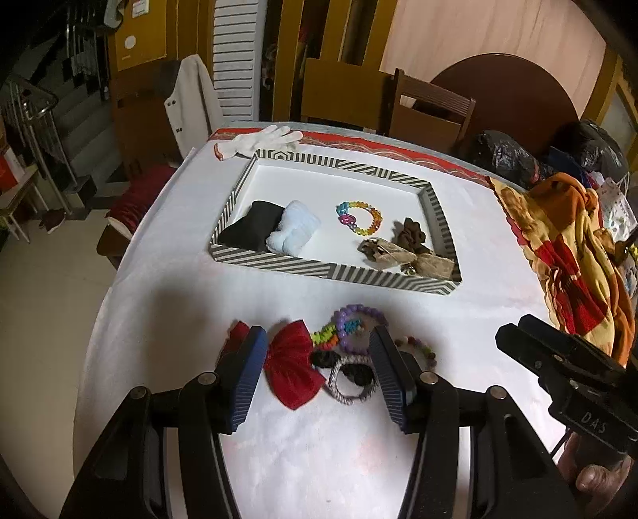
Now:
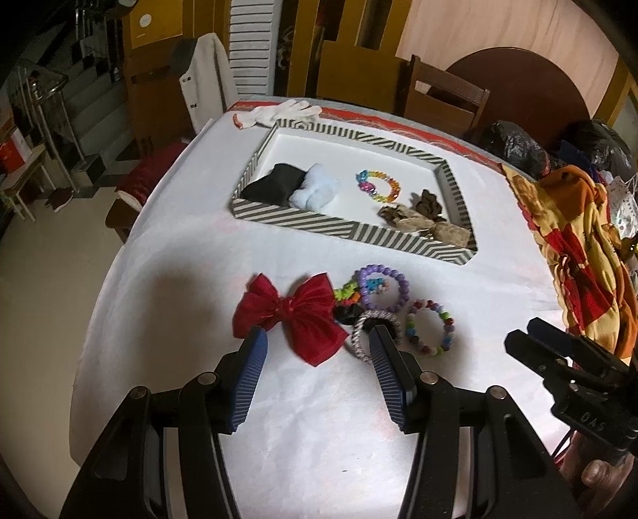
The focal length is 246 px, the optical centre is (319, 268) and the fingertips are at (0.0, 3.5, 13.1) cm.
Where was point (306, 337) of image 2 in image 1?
[284, 383]
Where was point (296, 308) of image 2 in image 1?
[275, 355]
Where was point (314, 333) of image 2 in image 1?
[292, 379]
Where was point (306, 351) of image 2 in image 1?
[286, 396]
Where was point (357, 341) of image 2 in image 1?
[334, 386]
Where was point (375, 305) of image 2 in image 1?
[354, 347]
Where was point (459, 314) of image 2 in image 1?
[442, 347]
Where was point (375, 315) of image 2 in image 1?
[352, 362]
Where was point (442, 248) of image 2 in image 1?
[424, 282]
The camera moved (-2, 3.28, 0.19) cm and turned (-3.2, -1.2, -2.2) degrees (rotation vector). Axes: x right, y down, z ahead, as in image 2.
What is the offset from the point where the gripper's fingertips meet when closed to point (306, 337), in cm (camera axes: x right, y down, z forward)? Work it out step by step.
In image 1: (284, 383)
Lens distortion: too large to triangulate
Depth by eye ≈ 21.6 cm
Right of the camera ≈ -1.3 cm
Down from the camera ≈ 6.3 cm
Offset = (right, down, depth) − fingertips = (-1.3, 6.3, 21.6) − (0.0, 3.5, 13.1) = (-1.3, 2.8, 8.5) cm
Between the fingers? no
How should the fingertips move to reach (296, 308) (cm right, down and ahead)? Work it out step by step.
In image 1: (275, 355)
Lens distortion: too large to triangulate
Depth by eye ≈ 22.7 cm
Right of the camera = (x − centre x) × depth / focal length = (296 − 319) × 22.7 / 246 = -2.1 cm
Down from the camera = (y − centre y) × depth / focal length = (308 − 268) × 22.7 / 246 = 3.7 cm
Offset = (right, down, depth) − fingertips = (-2.1, 3.7, 22.7) − (0.0, 3.5, 13.1) = (-2.1, 0.2, 9.6) cm
Between the fingers? no
